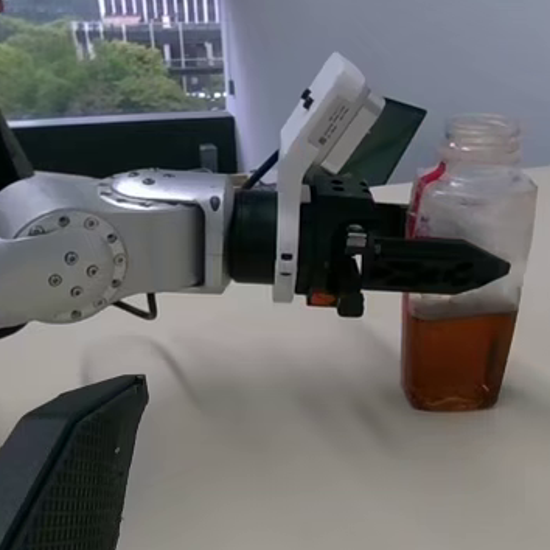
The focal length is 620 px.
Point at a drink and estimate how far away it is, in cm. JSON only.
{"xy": [459, 351], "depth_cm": 34.6}
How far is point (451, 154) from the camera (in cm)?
31.5
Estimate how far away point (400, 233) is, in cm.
33.1
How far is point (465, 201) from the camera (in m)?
0.307
